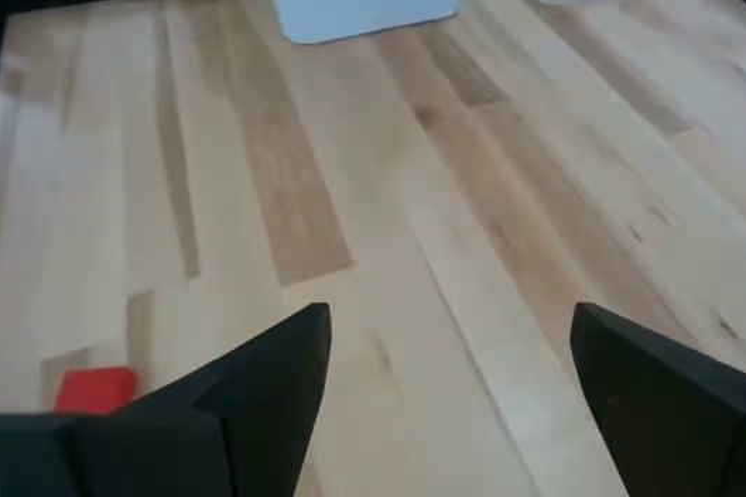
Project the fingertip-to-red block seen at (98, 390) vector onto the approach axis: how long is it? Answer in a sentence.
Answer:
The remaining forward travel before the fingers are even with the red block seen at (98, 390) is 9.1 centimetres.
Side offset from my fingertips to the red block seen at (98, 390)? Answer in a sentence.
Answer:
The off-center distance of the red block seen at (98, 390) from the gripper centerline is 16.7 centimetres to the left.
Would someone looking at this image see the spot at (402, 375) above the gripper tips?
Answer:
No.
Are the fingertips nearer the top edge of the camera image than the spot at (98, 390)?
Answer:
Yes.
